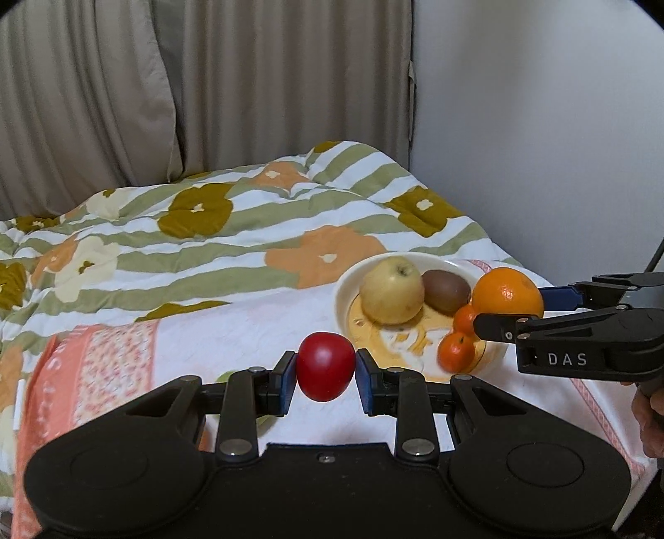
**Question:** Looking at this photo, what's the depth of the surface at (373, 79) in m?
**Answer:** 1.146

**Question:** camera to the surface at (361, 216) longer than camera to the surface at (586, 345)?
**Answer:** Yes

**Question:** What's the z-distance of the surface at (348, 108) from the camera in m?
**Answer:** 1.235

